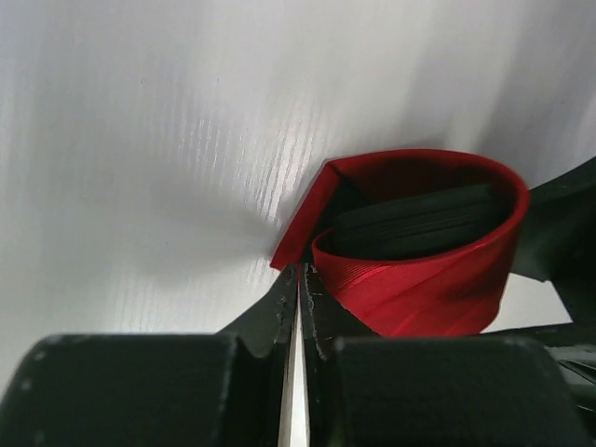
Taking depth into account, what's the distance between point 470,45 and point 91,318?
My estimate is 0.197 metres.
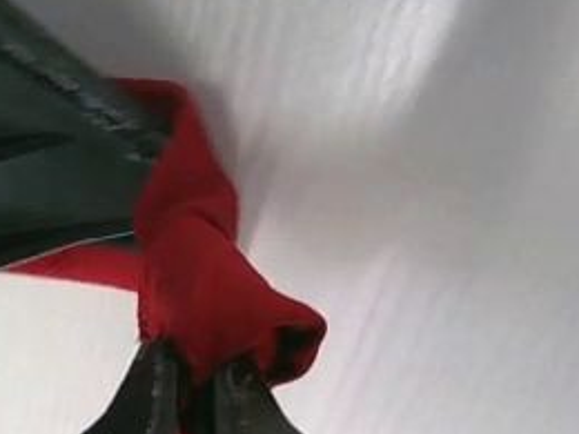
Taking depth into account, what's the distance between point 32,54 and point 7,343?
My estimate is 0.115 metres.
